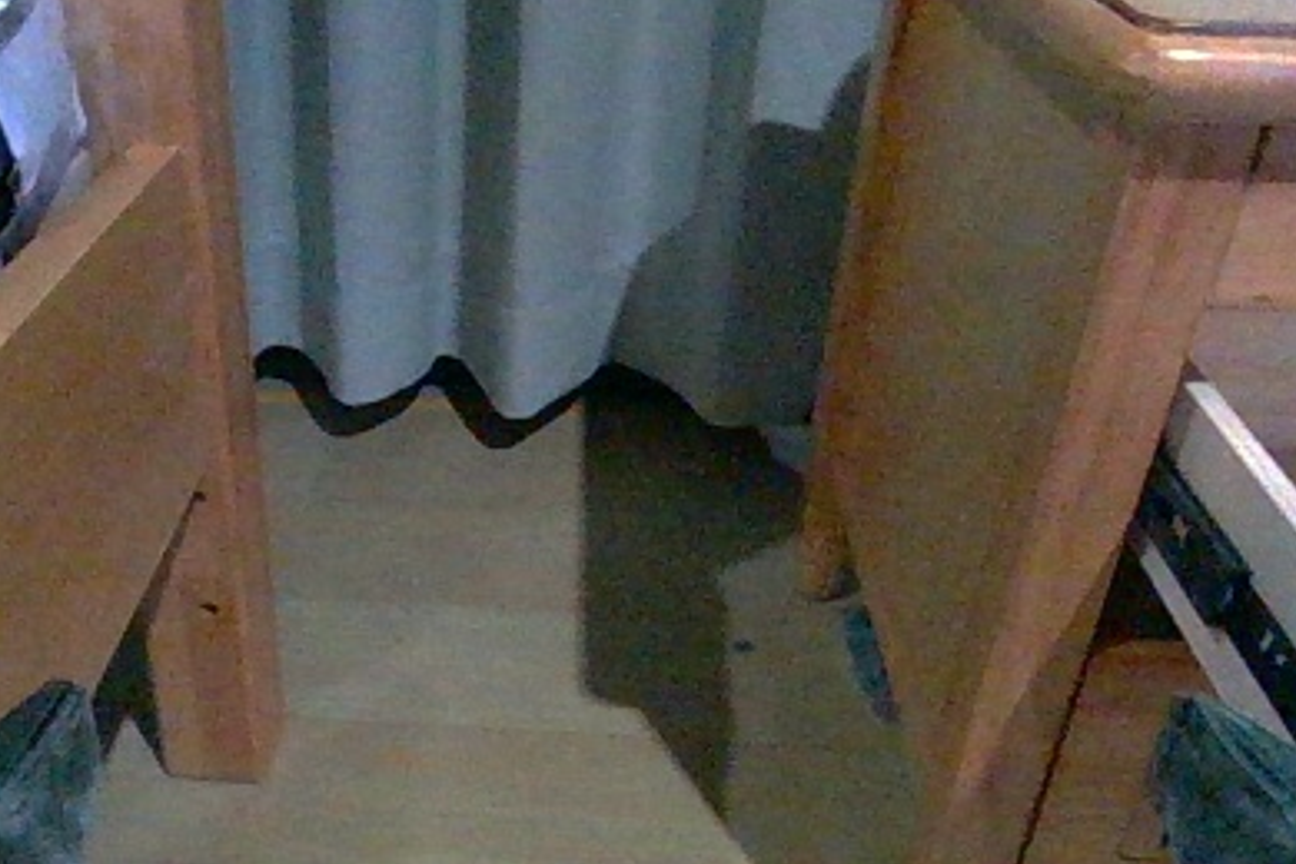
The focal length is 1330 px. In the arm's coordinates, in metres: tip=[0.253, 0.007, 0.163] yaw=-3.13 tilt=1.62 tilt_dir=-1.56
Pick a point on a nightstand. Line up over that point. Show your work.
Nightstand: at (1035, 310)
Spot straight below the gripper: below the picture
Error right in the picture ≈ 0.190 m
Error up in the picture ≈ 0.379 m
Picture right, in the arm's axes = (cos(yaw), sin(yaw)) = (cos(-3.13), sin(-3.13)) = (-1.000, -0.012)
Picture up, in the arm's axes = (-sin(yaw), cos(yaw)) = (0.012, -1.000)
Move = error right × picture right + error up × picture up = 0.190 × (-1.000, -0.012) + 0.379 × (0.012, -1.000) = (-0.185, -0.381) m
Target = tip + move = (0.253, 0.007) + (-0.185, -0.381) = (0.068, -0.374) m
Length of the move = √((-0.185)² + (-0.381)²) = 0.424 m
Lined up already (within 0.02 m)? 0.424 ≥ 0.02, so no
